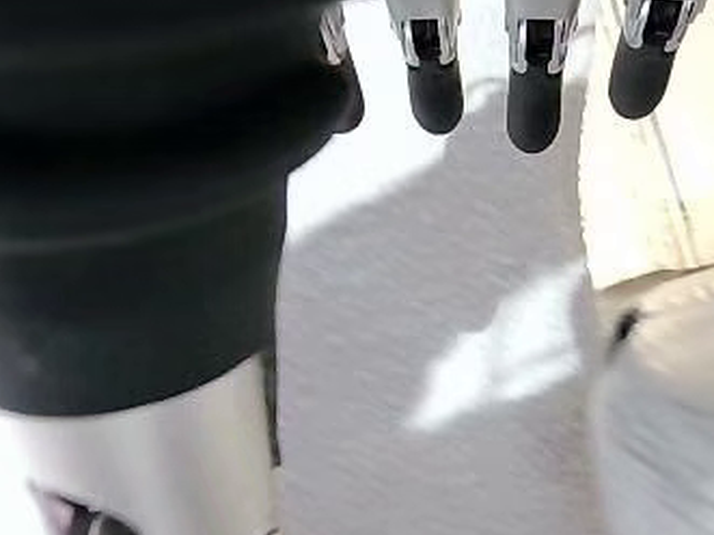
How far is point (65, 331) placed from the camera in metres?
0.07

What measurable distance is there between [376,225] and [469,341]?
79mm

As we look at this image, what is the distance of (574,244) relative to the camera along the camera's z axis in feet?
1.19

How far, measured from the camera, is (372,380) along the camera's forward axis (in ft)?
1.15

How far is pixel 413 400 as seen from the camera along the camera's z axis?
1.154 feet

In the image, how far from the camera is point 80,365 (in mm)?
68

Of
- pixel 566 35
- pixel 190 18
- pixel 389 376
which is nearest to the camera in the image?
pixel 190 18

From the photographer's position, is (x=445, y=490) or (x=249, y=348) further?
(x=445, y=490)

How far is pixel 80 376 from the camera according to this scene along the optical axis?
0.07m

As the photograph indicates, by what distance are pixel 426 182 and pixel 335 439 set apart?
5.53 inches

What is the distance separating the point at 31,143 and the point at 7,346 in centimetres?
2.0

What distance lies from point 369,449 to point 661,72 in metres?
0.24

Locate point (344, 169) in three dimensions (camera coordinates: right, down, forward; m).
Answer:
(-0.006, -0.050, 0.352)

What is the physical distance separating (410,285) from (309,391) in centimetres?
7.5

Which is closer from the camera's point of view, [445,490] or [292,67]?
[292,67]

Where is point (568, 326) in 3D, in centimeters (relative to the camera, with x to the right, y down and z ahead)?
(11.6, 3.2, 36.1)

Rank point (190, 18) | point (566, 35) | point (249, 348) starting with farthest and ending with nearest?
point (566, 35) > point (249, 348) > point (190, 18)

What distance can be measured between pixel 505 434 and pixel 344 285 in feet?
0.39

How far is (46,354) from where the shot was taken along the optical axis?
6.7 centimetres

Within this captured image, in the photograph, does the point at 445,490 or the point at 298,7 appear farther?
the point at 445,490

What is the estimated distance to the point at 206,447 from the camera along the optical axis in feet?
0.24

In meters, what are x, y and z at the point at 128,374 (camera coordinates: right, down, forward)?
(-0.022, 0.010, 0.069)

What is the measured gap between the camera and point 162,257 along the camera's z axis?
0.211ft
